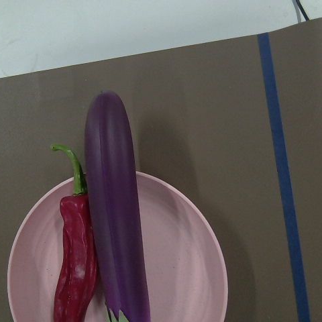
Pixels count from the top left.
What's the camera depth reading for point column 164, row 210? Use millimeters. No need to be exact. Around 296 mm.
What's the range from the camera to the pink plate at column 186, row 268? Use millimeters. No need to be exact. Around 289 mm.
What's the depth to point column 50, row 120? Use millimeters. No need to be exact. Around 329 mm.
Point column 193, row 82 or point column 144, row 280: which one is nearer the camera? Point column 144, row 280.
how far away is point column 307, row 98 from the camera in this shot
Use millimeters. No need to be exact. Around 292 mm.
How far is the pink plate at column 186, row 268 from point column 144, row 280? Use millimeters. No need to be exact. Around 47 mm.
